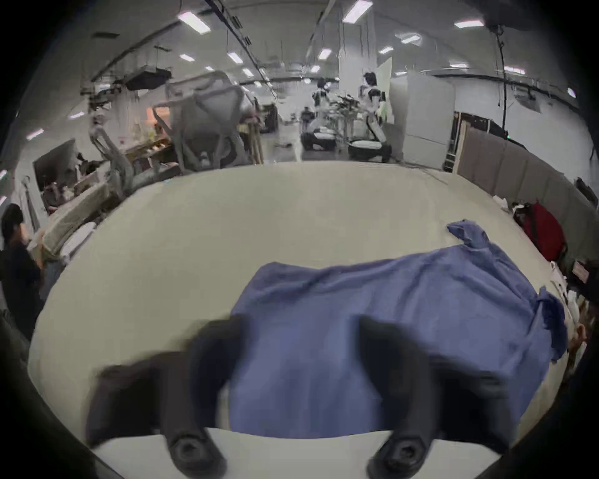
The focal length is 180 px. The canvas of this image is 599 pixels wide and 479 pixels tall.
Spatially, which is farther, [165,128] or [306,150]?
[306,150]

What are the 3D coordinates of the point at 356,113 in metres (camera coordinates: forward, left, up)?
(2.783, -1.106, 2.456)

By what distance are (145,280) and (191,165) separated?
3.117 feet

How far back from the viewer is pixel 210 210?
1.403 ft

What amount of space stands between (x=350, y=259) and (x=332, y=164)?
57.1 cm

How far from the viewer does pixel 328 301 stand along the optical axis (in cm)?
21.2

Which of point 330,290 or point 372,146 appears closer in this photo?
point 330,290

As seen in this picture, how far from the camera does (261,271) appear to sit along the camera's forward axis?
245mm

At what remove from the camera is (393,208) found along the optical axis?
40.9 centimetres

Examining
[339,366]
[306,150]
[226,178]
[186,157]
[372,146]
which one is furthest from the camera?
[306,150]

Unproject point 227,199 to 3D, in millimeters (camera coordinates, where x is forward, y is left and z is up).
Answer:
(474, 206, 116)

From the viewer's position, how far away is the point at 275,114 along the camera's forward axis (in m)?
5.389

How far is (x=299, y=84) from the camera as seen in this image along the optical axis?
15.196 feet

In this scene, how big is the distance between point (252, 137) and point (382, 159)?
221.4 centimetres

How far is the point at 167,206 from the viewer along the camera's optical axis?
483mm

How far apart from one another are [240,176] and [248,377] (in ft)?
2.165

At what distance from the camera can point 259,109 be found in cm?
144.6

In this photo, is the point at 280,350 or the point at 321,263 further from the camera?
the point at 321,263

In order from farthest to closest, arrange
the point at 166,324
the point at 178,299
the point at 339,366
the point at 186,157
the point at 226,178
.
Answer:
the point at 186,157
the point at 226,178
the point at 178,299
the point at 166,324
the point at 339,366

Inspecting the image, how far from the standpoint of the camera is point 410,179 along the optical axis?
0.604 meters

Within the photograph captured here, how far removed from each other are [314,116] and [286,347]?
149.77 inches

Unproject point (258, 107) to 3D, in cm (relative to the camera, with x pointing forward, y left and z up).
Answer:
(142.2, 41.2, 131.9)

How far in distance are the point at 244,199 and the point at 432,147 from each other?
3474 millimetres
